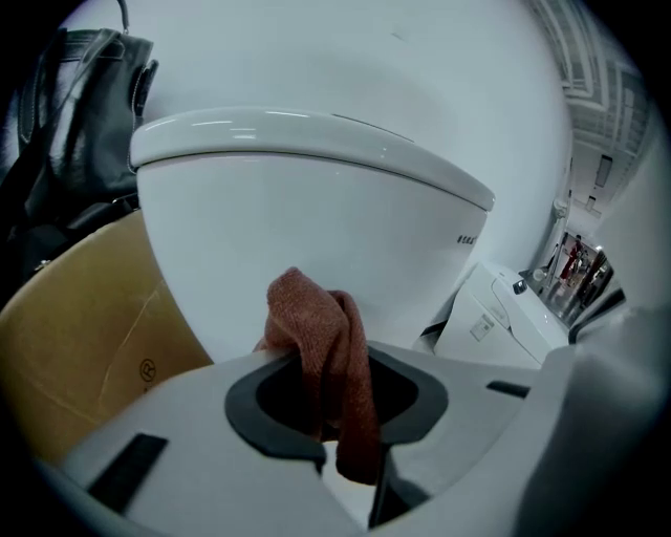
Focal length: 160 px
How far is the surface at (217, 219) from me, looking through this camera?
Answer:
Somewhere near 8.0 cm.
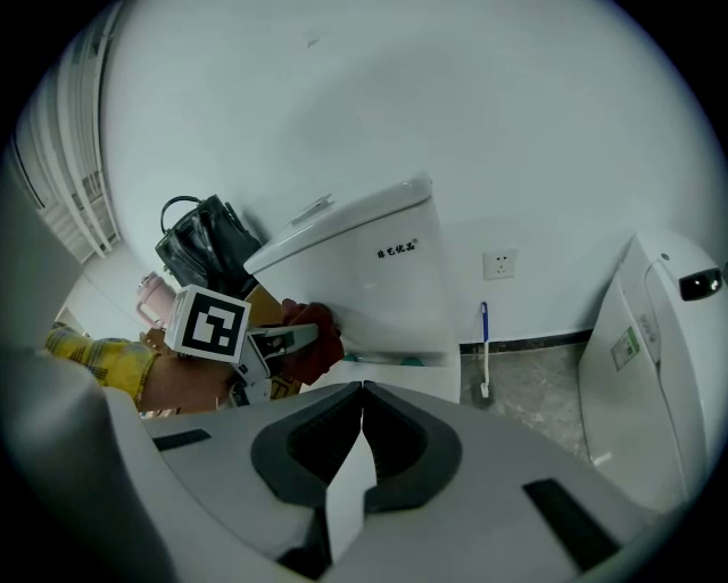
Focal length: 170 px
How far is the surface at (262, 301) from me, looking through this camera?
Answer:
Somewhere near 43.7 cm.
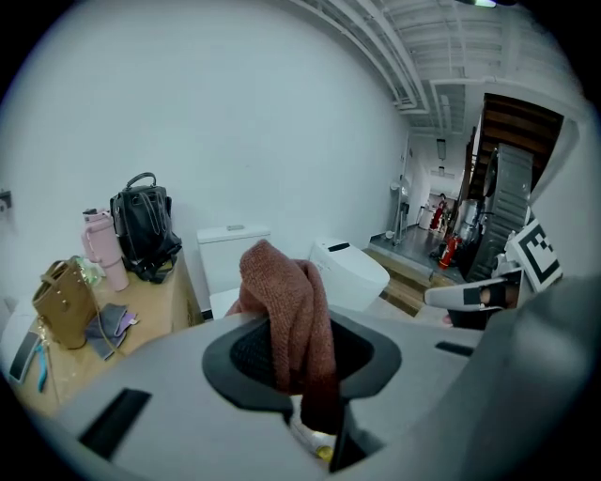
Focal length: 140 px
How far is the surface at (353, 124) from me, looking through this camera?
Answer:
Somewhere near 112.2 cm.
